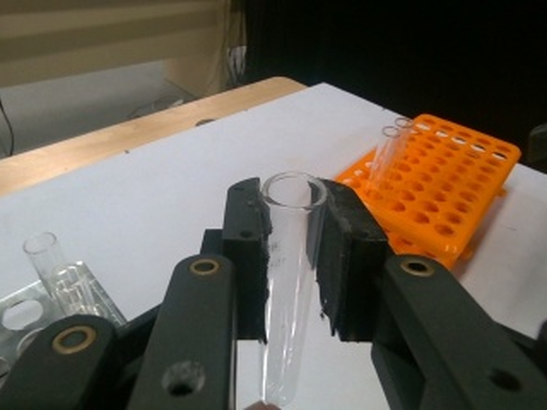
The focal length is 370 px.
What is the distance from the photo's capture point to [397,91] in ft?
4.071

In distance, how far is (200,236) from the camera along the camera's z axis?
1.122ft

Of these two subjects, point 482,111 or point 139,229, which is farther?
point 482,111

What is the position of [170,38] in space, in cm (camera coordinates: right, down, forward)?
(-46.7, -75.1, 163.2)

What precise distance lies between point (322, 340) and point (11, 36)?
58.58 inches

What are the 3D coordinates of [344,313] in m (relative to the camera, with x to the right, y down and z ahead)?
(0.016, 0.024, 0.084)

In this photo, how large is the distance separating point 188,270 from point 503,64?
3.821 ft

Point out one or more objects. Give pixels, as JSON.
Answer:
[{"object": "glass tube", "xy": [286, 282]}]

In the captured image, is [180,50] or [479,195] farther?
[180,50]

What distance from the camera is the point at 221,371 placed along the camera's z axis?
0.050m

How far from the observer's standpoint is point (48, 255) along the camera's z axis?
0.565ft

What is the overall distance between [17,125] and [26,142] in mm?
171

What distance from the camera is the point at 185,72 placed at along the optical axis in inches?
81.26

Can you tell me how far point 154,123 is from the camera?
53.4 centimetres

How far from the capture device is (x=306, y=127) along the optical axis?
1.766 feet

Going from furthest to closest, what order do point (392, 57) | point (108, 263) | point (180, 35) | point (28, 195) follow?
1. point (180, 35)
2. point (392, 57)
3. point (28, 195)
4. point (108, 263)

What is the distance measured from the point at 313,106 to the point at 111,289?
0.430m

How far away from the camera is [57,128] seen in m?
1.665
